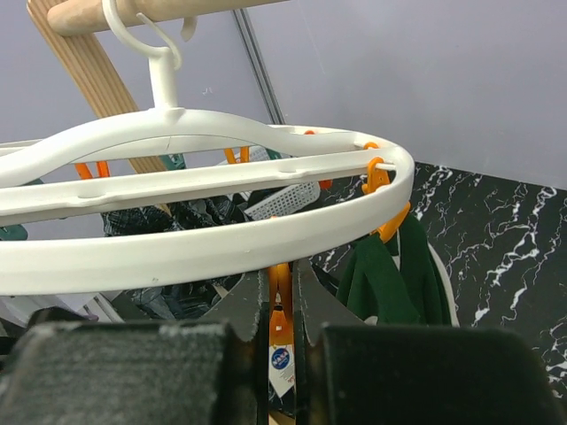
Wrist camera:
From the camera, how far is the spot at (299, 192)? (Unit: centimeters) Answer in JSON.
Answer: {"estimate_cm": 85.2}
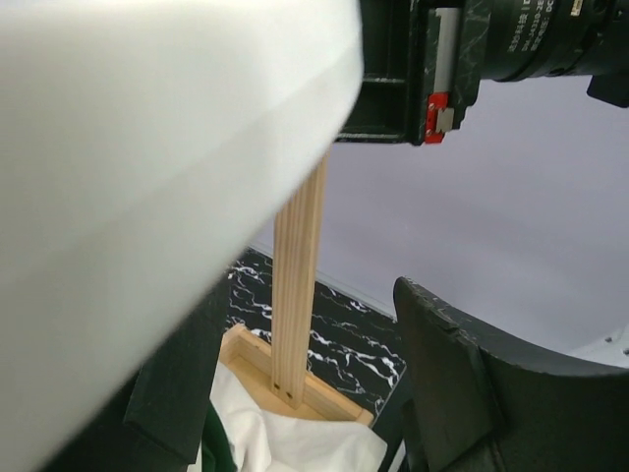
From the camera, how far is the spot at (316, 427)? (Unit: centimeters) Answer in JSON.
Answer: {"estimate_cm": 47.2}
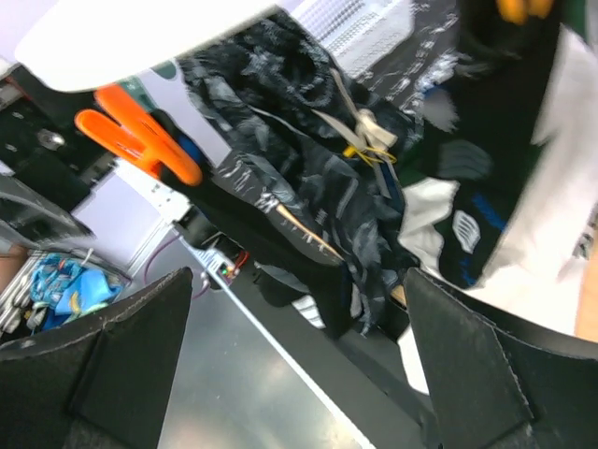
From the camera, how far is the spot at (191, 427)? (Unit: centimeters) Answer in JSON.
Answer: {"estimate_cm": 61.3}
